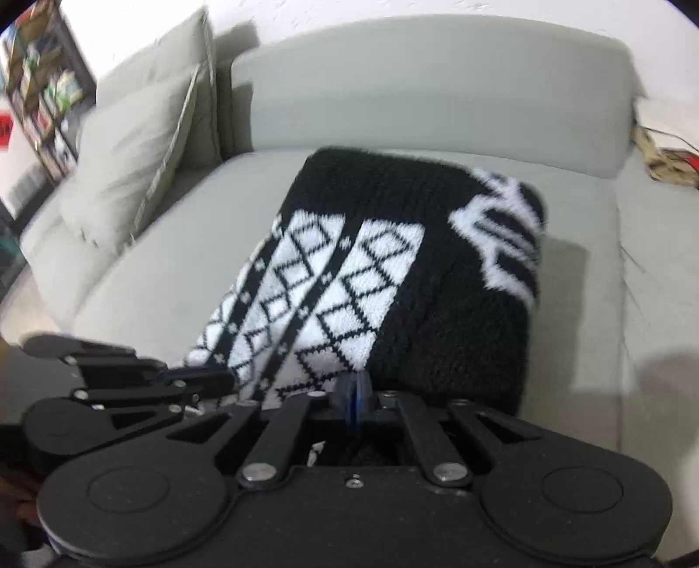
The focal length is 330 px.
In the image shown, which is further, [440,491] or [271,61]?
[271,61]

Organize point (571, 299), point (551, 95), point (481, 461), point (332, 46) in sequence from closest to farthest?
point (481, 461)
point (571, 299)
point (551, 95)
point (332, 46)

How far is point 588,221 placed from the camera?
1.004 feet

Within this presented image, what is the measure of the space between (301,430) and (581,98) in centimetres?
54.2

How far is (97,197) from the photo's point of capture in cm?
55.2

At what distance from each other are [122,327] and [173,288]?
0.093m

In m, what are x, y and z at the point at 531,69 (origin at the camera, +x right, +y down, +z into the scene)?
(0.263, -0.349, 0.345)

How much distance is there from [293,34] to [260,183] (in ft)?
1.416

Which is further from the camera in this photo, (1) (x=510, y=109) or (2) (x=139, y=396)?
(1) (x=510, y=109)

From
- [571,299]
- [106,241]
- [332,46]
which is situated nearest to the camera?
[571,299]

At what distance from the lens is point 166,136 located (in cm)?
54.3

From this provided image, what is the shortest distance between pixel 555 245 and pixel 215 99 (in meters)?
0.769

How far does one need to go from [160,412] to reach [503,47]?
0.587 metres

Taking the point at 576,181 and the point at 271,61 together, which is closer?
the point at 576,181

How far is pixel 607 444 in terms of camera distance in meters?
0.170

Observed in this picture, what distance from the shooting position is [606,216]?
30.5 cm

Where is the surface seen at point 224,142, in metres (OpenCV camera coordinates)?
(-0.342, -0.407, 0.717)

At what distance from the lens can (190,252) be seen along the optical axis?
0.431 m

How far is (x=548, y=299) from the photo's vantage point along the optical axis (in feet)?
0.861

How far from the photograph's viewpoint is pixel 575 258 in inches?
11.04

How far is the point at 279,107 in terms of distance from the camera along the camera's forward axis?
599 millimetres

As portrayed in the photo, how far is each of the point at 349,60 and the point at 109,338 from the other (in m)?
0.606

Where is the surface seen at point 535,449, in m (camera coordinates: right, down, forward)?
(0.041, 0.034, 0.060)
